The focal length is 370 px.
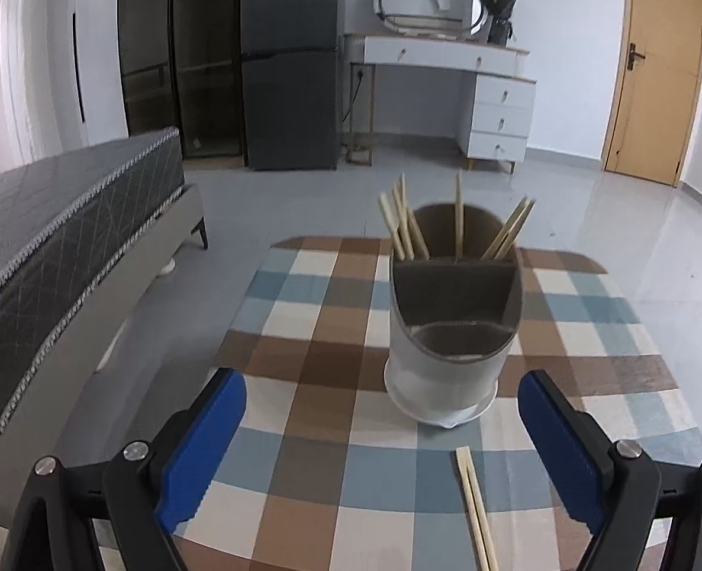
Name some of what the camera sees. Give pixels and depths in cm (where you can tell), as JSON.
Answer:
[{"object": "grey bed", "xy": [26, 260]}, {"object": "fridge", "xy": [293, 53], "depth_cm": 147.7}, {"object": "door", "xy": [660, 70], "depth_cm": 159.1}, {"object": "white dresser", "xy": [501, 119], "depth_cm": 167.1}, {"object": "small table", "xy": [322, 467], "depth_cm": 29.9}]

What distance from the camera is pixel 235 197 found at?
63.61 inches

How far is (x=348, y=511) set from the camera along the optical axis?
264 millimetres

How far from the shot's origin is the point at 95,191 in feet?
2.155

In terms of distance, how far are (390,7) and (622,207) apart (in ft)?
5.903

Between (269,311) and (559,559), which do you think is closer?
(559,559)

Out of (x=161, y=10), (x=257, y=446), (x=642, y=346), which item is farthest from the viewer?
(x=161, y=10)

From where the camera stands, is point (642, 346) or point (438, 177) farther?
point (438, 177)

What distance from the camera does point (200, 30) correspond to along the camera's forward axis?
1463mm

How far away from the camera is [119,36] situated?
1.436 metres

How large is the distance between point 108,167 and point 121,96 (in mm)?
1453

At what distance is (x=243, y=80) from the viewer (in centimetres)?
156.4

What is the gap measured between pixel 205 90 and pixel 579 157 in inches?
99.01

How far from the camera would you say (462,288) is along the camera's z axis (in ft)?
0.983

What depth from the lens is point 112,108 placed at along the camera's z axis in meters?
1.716

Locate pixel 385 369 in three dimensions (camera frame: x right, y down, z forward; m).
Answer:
(0.034, 0.085, 0.359)

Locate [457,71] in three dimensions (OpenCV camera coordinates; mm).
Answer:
(640, -1330, 1914)

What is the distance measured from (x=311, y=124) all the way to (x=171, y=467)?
1858 millimetres
